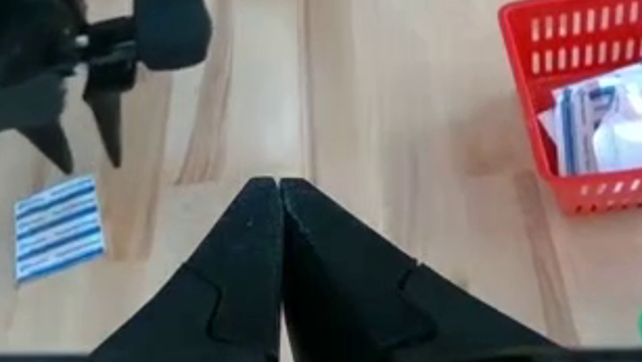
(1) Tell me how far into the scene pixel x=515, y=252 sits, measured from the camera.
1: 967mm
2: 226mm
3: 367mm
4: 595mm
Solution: 3
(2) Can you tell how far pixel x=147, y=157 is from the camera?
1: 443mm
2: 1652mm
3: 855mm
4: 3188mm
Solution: 1
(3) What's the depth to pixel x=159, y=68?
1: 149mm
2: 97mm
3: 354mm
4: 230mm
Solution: 3
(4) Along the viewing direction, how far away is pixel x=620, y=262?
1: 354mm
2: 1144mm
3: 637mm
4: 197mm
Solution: 1
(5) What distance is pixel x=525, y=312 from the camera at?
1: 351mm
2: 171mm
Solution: 1
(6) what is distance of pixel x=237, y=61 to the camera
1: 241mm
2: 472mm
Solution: 2
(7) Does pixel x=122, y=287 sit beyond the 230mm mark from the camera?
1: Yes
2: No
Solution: 1
